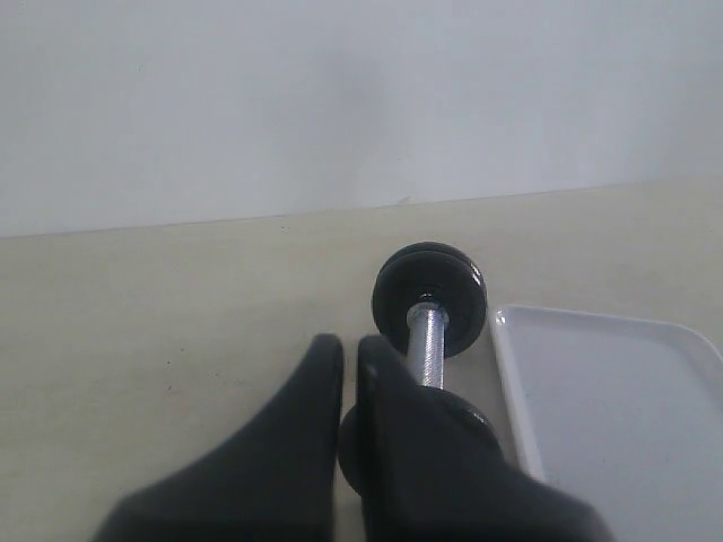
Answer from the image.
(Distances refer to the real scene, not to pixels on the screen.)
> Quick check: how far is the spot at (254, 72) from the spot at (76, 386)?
13.6 inches
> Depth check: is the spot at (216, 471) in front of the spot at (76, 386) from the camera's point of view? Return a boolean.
True
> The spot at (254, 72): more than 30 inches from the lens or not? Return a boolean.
False
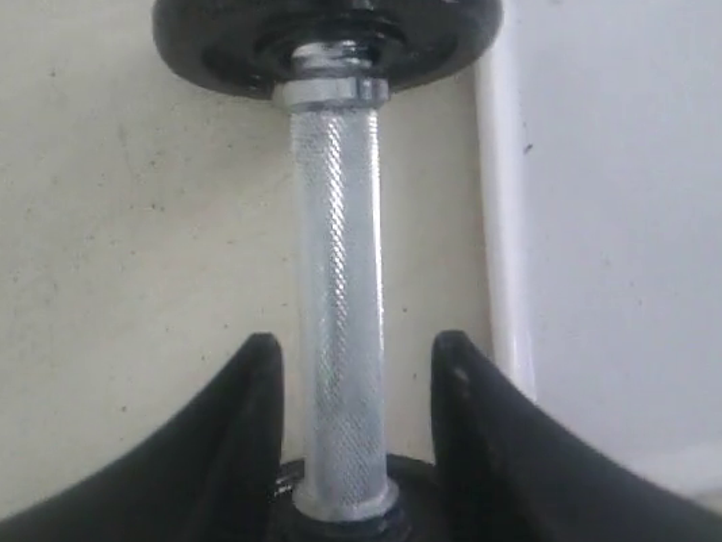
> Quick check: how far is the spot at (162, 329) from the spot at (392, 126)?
4.3 inches
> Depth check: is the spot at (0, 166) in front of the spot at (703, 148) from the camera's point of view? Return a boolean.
True
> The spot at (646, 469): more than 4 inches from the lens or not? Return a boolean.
True
